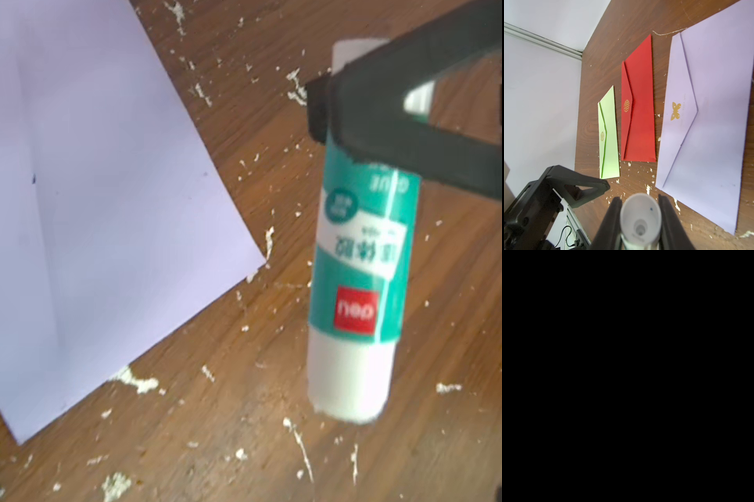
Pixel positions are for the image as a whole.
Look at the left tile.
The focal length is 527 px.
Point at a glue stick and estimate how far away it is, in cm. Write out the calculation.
Location: (356, 273)
Opposite edges: (313, 275), (406, 286)
Size in pixels = sqrt((406 - 313)**2 + (286 - 275)**2) = 94 px
Physical size ~ 2.2 cm
Depth = focal length * physical size / size in pixels = 527 * 2.2 / 94 = 12.3 cm
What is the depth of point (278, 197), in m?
0.237
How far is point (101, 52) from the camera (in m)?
0.210
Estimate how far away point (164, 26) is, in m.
0.230
